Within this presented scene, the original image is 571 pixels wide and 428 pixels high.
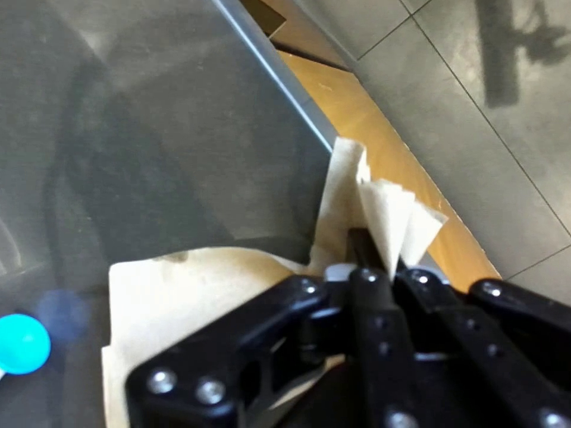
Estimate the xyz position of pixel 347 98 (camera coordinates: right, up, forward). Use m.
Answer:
(0.085, 0.158, 0.595)

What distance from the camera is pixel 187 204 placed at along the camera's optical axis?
0.632 feet

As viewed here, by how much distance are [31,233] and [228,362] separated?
174mm

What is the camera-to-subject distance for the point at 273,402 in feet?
0.358

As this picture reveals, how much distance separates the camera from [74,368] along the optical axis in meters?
0.238

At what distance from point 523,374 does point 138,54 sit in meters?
0.172

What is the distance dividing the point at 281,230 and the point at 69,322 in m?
0.129

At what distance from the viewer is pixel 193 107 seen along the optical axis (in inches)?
7.07

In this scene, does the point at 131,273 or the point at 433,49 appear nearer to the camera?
the point at 131,273

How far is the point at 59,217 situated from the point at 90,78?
2.73 inches

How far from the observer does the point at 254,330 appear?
10.0cm

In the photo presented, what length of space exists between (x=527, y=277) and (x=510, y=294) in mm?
1086

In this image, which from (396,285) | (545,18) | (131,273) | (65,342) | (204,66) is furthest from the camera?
(545,18)

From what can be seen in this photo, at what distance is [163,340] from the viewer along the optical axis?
18.8cm

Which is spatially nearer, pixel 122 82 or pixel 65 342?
pixel 122 82

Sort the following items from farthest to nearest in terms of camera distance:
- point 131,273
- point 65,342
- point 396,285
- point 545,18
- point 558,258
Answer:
1. point 558,258
2. point 545,18
3. point 65,342
4. point 131,273
5. point 396,285

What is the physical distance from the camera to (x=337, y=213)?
0.174 m

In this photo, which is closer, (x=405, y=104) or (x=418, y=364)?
(x=418, y=364)

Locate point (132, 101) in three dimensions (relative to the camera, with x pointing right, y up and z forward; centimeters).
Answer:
(-6.4, 4.8, 18.6)

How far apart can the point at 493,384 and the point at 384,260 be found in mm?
64

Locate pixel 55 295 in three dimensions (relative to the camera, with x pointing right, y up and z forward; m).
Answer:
(-0.118, -0.042, 0.227)

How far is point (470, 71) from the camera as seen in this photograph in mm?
947

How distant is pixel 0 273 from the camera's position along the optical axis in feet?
0.762
